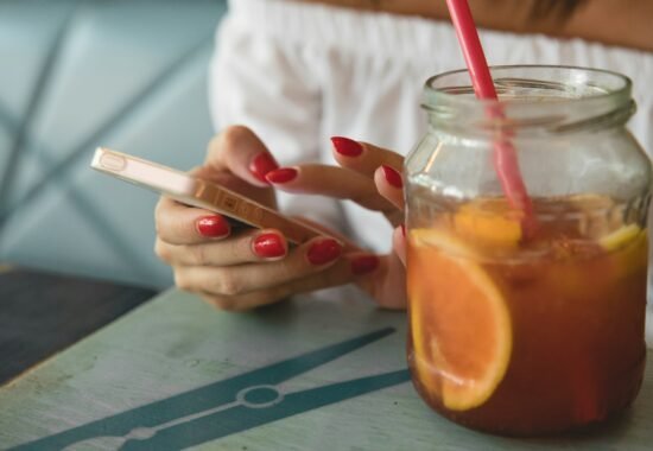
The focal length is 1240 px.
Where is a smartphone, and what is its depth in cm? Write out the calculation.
Location: (200, 192)
Edges: (93, 157), (323, 235)
Size in the image = sqrt((323 - 93)^2 + (235 - 157)^2) = 243 px
Physical size: about 10.7 cm
Depth = focal length * physical size / size in the image = 1240 * 10.7 / 243 = 54.6 cm
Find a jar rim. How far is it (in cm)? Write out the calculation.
Location: (530, 67)
Edges: (425, 83), (629, 81)
Size in the image = sqrt((629 - 425)^2 + (83 - 81)^2) = 204 px
Physical size: about 8.1 cm
Depth = focal length * physical size / size in the image = 1240 * 8.1 / 204 = 49.2 cm
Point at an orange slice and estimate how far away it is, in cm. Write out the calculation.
Location: (456, 322)
Edges: (432, 229), (475, 405)
Size in the image = sqrt((475 - 432)^2 + (405 - 229)^2) = 181 px
Physical size: about 7.2 cm
Depth = focal length * physical size / size in the image = 1240 * 7.2 / 181 = 49.3 cm
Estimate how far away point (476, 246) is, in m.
0.482
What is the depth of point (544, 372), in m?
0.483
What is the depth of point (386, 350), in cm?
59.5
